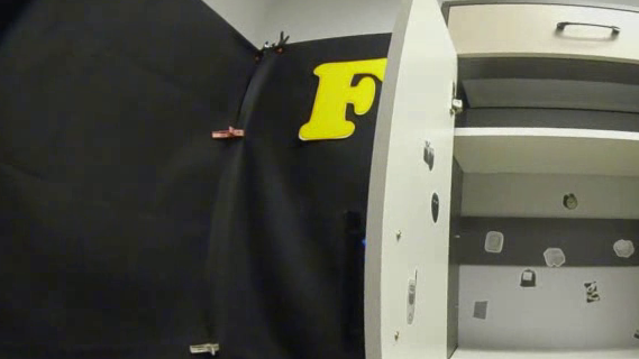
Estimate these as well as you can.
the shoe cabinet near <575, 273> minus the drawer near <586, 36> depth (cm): 12.0
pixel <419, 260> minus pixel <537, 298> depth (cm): -25.0
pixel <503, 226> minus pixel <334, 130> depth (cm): -37.0
